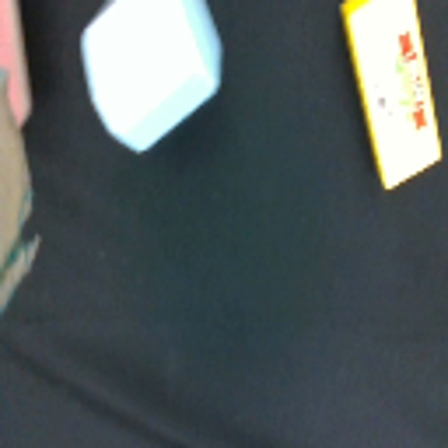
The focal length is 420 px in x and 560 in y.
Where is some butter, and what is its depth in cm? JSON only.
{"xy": [400, 85], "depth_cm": 26.3}
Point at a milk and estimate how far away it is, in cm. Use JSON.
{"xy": [155, 68], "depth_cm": 21.6}
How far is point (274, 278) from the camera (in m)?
0.332
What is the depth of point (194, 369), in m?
0.362
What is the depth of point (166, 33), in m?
0.211
